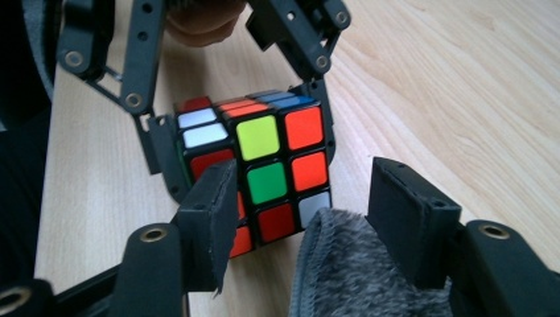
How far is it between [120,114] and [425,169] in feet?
0.697

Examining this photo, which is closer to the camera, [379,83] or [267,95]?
[267,95]

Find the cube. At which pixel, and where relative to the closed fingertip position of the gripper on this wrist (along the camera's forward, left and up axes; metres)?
(264, 164), offset (0.000, 0.015, 0.004)

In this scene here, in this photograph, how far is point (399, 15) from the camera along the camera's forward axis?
0.307m

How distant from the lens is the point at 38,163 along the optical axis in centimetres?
23.1

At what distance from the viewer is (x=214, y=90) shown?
0.709ft

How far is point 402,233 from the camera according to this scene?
3.13 inches

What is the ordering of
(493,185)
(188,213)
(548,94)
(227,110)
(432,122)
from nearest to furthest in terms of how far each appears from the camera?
(188,213)
(227,110)
(493,185)
(432,122)
(548,94)

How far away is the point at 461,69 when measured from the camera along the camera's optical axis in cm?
26.7

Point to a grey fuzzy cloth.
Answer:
(357,271)

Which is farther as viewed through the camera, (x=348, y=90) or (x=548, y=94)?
(x=548, y=94)

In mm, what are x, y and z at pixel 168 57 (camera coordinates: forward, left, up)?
(229, 89, 81)

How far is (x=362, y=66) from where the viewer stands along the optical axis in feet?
0.827

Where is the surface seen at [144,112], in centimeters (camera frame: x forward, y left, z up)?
(10.6, 5.0, 1.7)

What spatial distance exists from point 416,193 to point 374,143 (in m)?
0.137

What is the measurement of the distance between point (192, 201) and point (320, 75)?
87 mm

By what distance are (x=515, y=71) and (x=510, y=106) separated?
0.179 ft

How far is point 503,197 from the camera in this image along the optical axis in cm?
19.4

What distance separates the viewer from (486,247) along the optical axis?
2.31 inches
